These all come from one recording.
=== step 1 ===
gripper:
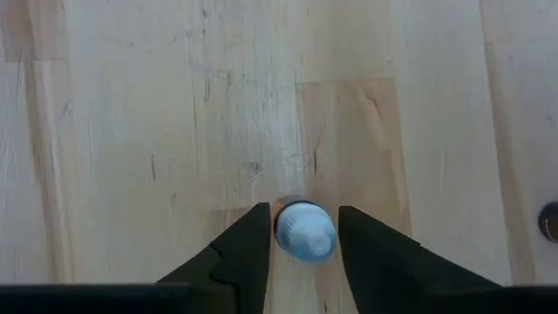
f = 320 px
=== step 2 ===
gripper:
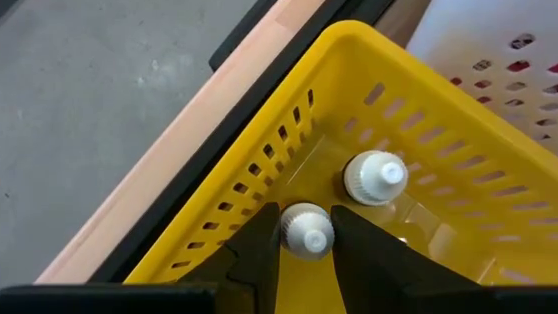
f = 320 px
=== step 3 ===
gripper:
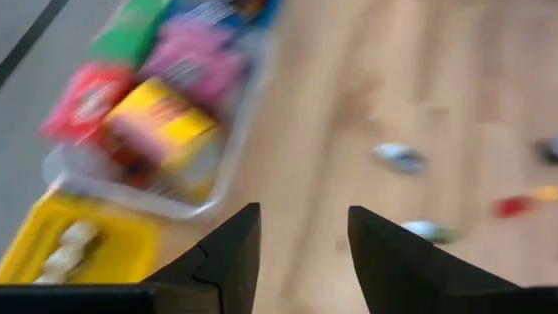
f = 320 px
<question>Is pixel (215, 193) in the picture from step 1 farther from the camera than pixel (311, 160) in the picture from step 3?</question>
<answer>nope</answer>
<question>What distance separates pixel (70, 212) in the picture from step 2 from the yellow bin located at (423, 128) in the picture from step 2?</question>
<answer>44.4 inches</answer>
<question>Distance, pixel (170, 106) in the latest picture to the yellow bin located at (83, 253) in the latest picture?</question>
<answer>7.1 inches</answer>
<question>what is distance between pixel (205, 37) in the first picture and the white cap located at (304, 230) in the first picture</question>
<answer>3.4 inches</answer>
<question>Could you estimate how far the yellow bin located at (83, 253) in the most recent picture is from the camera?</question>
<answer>12.0 inches</answer>
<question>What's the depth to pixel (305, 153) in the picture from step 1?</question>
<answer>5.2 inches</answer>
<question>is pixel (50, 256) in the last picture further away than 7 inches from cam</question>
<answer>yep</answer>
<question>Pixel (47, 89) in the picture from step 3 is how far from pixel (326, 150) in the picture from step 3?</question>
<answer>57.3 inches</answer>
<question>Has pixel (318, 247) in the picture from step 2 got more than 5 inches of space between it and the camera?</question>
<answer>nope</answer>
